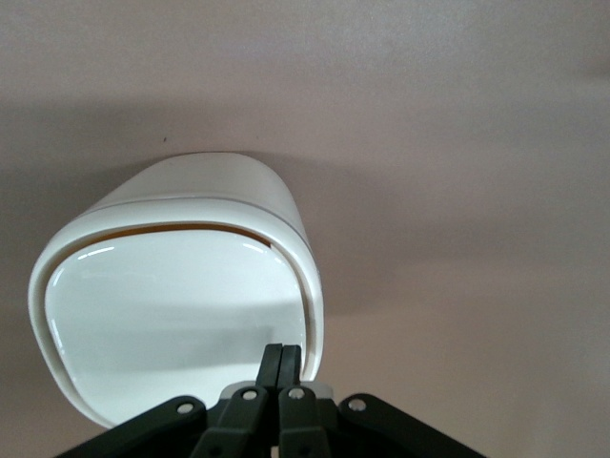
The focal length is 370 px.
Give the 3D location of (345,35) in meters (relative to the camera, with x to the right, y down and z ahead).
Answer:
(0.024, -0.128, 0.241)

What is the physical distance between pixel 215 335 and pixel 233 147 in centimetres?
14.2

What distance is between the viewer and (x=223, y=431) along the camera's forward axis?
0.085 m

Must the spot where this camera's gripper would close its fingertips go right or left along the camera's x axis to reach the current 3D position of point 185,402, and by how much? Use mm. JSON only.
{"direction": "left", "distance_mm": 26}

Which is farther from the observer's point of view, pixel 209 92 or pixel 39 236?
pixel 39 236

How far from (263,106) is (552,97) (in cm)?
21.6

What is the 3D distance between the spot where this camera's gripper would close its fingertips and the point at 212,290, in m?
0.042

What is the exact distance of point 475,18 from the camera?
0.246m

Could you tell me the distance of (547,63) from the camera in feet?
0.865

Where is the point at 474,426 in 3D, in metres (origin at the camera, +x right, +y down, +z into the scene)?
(0.192, 0.228, 0.423)

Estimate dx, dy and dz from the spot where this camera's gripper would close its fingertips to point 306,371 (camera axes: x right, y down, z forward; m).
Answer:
(0.008, 0.018, 0.030)

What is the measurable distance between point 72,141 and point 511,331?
418 millimetres

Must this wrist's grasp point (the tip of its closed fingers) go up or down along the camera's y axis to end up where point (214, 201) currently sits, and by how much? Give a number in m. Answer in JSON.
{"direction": "up", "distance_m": 0.065}

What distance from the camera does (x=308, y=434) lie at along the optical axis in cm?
8.2

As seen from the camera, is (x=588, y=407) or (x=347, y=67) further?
(x=588, y=407)

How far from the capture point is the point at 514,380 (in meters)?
0.399

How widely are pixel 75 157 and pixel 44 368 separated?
0.200m

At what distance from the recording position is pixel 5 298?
0.951 feet

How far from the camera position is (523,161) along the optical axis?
0.962 feet

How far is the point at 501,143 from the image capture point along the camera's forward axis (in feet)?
0.934

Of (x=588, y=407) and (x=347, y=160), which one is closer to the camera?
(x=347, y=160)

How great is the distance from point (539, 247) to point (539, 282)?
40 millimetres

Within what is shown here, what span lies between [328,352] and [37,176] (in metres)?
0.277

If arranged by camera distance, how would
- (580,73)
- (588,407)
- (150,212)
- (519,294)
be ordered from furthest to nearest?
(588,407) > (519,294) > (580,73) > (150,212)

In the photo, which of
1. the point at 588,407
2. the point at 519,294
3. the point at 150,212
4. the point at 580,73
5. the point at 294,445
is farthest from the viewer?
the point at 588,407

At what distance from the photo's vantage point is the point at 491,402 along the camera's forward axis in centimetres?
40.9

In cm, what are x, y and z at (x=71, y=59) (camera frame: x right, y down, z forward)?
(-14.9, -10.7, 22.8)
